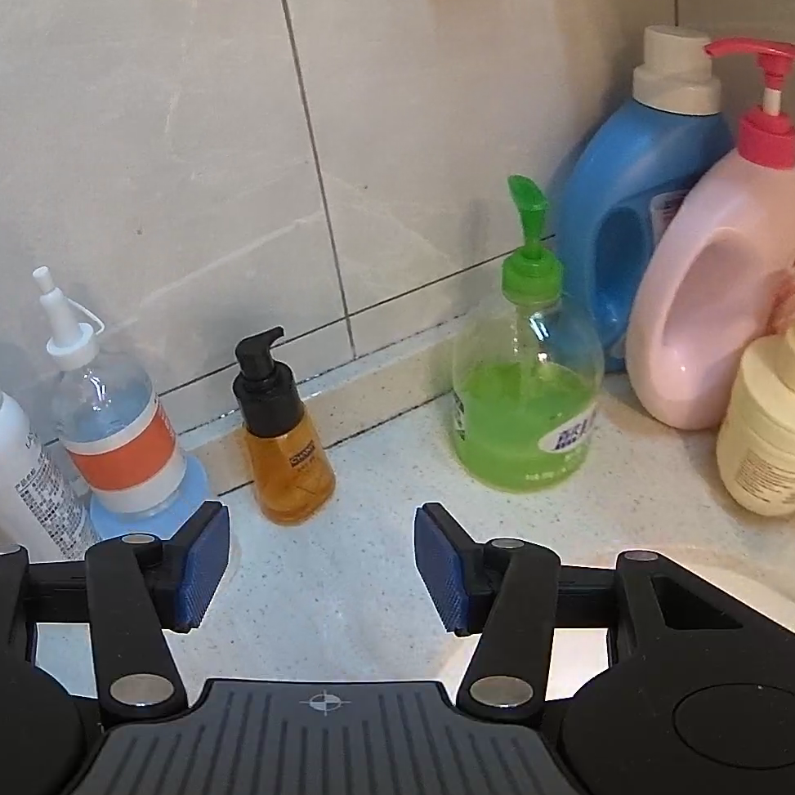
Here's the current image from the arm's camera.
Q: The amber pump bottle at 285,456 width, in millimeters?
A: 36
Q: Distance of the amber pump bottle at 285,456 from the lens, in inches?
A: 12.3
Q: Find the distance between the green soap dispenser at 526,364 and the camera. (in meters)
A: 0.291
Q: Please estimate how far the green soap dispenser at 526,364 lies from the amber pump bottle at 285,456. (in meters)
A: 0.130
